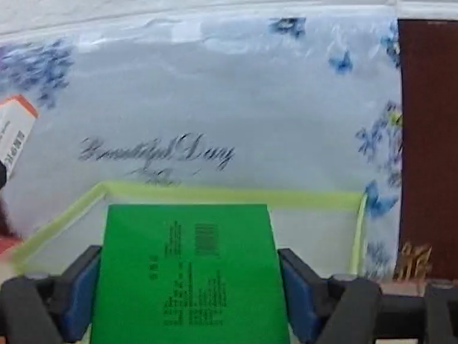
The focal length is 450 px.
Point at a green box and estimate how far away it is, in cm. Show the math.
Pixel: (188, 285)
Opposite edges: (96, 289), (282, 289)
Size in the image = 282 - 96 = 186 px
True size ≈ 5.2 cm
Distance from the camera = focal length × true size / size in the image = 450 × 5.2 / 186 = 12.6 cm
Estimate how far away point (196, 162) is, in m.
0.436
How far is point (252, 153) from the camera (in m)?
0.409
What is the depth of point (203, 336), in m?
0.108
